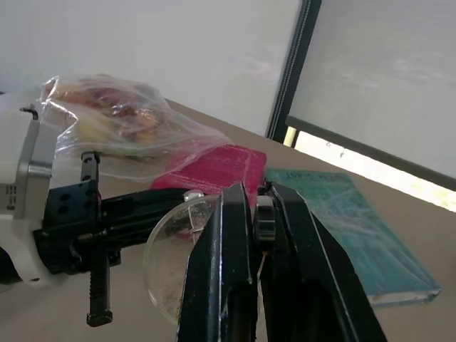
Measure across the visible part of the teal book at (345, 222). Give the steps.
Actual size ≈ 24.7 cm
Edge pixels: (301, 170), (413, 303)
Apparent size = √((413 - 301)² + (303 - 170)²) = 174 px
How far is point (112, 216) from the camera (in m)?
0.189
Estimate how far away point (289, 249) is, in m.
0.065
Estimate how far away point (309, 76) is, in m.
0.747
